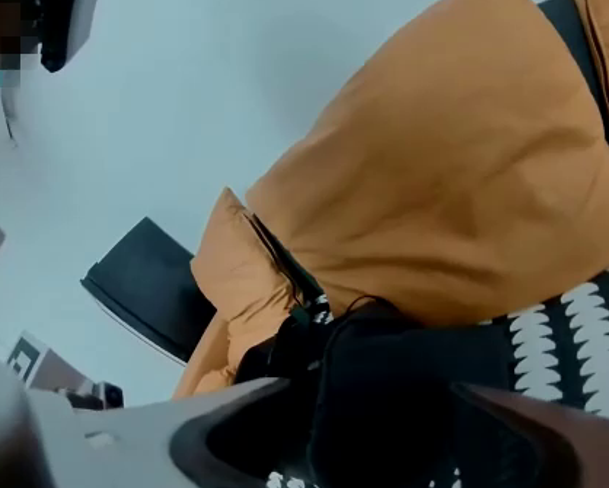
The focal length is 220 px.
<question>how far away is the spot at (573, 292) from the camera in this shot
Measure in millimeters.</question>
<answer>122 mm</answer>
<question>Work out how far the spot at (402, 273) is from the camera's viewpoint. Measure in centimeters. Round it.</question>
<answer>25 cm</answer>
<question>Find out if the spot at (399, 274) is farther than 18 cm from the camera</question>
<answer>Yes</answer>
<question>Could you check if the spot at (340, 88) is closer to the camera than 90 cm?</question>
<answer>Yes</answer>
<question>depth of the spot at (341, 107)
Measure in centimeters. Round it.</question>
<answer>24 cm</answer>
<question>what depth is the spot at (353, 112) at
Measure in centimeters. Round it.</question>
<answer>22 cm</answer>
